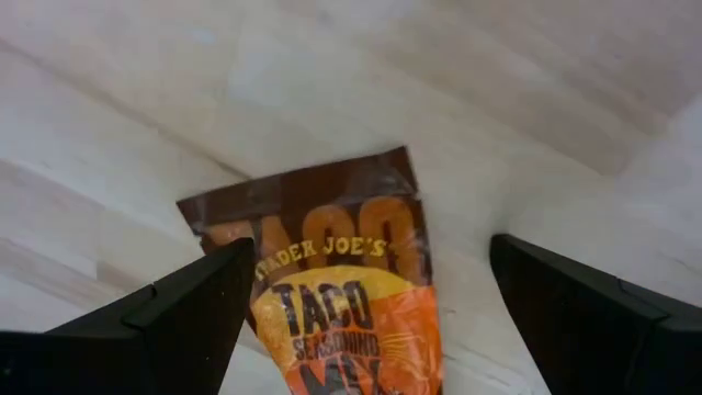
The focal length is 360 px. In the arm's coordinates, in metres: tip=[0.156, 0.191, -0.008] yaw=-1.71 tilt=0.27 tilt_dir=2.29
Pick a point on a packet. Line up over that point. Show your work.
Packet: at (349, 288)
Where the gripper would land: (384, 255)
Offset right in the image ≈ -0.009 m
Offset up in the image ≈ -0.008 m
Image right, in the arm's axes = (cos(yaw), sin(yaw)) = (cos(-1.71), sin(-1.71)) = (-0.139, -0.990)
Image up, in the arm's axes = (-sin(yaw), cos(yaw)) = (0.990, -0.139)
Move = offset right × image right + offset up × image up = -0.009 × (-0.139, -0.990) + (-0.008) × (0.990, -0.139) = (-0.007, 0.010) m
New position = tip + move = (0.156, 0.191) + (-0.007, 0.010) = (0.149, 0.201) m
Distance to move = √((-0.007)² + 0.010²) = 0.012 m
Lined up already (within 0.02 m)? 0.012 < 0.02, so yes
